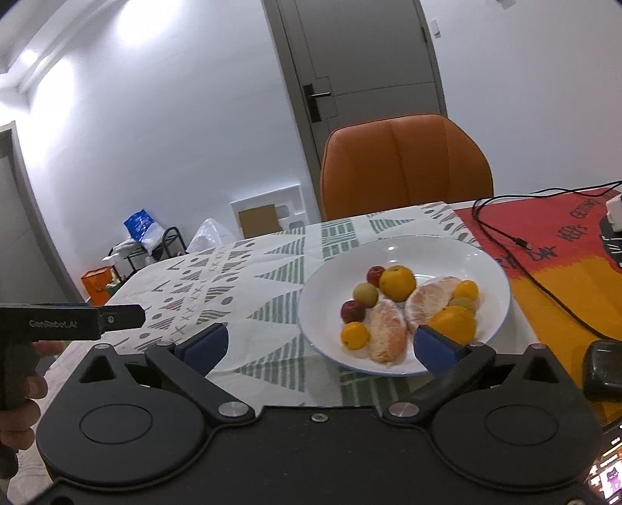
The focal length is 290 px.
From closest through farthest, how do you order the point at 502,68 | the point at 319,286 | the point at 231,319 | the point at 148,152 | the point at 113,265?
the point at 319,286
the point at 231,319
the point at 502,68
the point at 148,152
the point at 113,265

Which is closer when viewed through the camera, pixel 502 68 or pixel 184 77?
pixel 502 68

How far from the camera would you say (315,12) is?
3.951 ft

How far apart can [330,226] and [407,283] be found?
26.6cm

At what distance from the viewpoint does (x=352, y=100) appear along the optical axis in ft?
4.760

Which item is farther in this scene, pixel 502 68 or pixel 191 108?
pixel 191 108

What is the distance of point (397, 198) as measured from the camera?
75.6 centimetres

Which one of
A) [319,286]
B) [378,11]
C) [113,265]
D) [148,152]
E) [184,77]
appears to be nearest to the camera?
[319,286]

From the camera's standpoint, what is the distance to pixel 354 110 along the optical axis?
58.17 inches

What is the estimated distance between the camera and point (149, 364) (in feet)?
0.242

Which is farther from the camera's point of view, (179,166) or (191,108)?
(179,166)

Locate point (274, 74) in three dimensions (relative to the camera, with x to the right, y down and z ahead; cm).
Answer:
(-25.5, -102.9, 139.6)

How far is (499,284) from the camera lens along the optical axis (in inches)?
9.04

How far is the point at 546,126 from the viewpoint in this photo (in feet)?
2.092

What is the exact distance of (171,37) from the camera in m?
1.248

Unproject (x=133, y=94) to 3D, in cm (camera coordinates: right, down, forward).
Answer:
(-124.7, -108.7, 141.4)

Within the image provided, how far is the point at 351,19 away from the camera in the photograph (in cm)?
121.6

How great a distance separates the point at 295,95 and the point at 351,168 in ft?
3.394

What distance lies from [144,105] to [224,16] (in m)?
0.770

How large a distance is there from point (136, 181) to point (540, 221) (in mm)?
2175

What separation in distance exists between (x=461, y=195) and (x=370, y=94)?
3.414 ft

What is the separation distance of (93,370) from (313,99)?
1.669 meters

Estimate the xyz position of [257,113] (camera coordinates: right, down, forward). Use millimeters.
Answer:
(-360, -828, 1509)
